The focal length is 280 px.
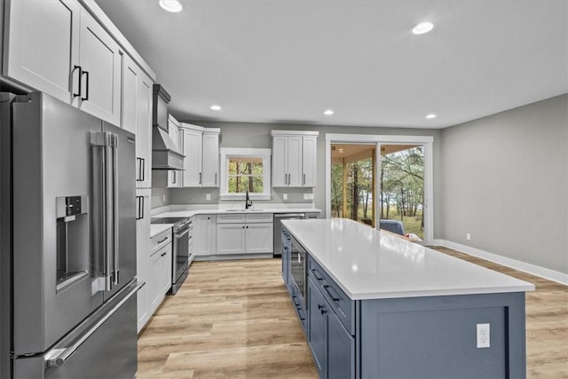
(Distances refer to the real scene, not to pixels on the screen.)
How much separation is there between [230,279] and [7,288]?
122 inches

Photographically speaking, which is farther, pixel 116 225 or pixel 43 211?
pixel 116 225

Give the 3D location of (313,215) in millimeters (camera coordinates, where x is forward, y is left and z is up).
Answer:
(5168, -552, -478)

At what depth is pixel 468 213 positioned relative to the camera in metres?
5.38

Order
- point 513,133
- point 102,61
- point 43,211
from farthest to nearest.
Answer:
point 513,133 → point 102,61 → point 43,211

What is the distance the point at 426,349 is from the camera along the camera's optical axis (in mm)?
1175

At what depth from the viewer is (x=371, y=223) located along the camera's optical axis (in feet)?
19.8

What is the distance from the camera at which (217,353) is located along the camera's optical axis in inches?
86.2

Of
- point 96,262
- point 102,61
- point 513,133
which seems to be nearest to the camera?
point 96,262

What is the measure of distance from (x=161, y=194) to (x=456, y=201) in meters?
5.68

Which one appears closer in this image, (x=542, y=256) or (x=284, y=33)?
(x=284, y=33)

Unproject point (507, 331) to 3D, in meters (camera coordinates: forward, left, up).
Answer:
(1.20, -0.96, -0.61)

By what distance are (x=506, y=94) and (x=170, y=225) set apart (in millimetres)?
4715

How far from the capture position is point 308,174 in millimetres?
5395

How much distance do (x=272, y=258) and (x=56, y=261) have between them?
4.09 metres

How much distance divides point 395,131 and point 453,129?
1.14 m

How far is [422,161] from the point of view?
6109 mm

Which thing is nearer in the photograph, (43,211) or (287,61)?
(43,211)

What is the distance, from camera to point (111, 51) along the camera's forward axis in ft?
5.96

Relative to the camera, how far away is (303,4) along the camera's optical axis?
6.41 ft

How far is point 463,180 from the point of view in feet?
18.0

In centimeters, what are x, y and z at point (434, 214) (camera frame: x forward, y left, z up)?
(605, -327, -54)

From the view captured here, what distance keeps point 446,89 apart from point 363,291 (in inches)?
138
